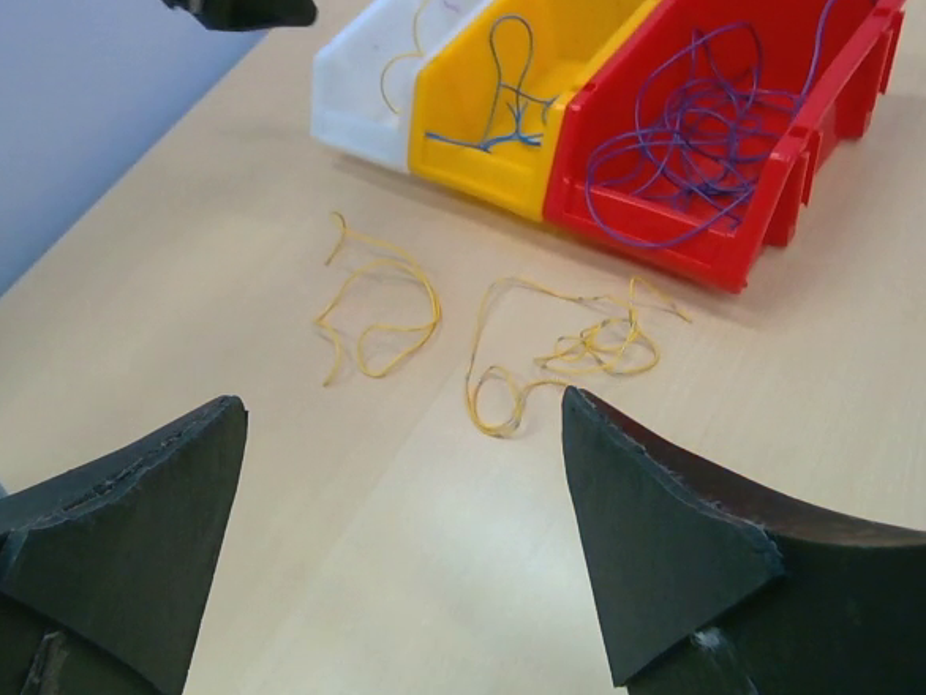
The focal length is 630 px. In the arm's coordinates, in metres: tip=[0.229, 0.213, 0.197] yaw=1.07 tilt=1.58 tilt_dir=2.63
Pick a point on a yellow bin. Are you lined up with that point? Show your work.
Yellow bin: at (580, 7)
Spot straight below the gripper: (561, 612)
Offset right in the picture ≈ 0.091 m
Offset up in the picture ≈ 0.382 m
Picture right, in the arm's axes = (cos(yaw), sin(yaw)) = (cos(1.07), sin(1.07)) = (0.480, 0.877)
Picture up, in the arm's axes = (-sin(yaw), cos(yaw)) = (-0.877, 0.480)
Move = offset right × picture right + offset up × picture up = 0.091 × (0.480, 0.877) + 0.382 × (-0.877, 0.480) = (-0.291, 0.263) m
Target = tip + move = (0.229, 0.213) + (-0.291, 0.263) = (-0.062, 0.476) m
Length of the move = √((-0.291)² + 0.263²) = 0.392 m
Lined up (within 0.02 m)? 0.392 ≥ 0.02, so no
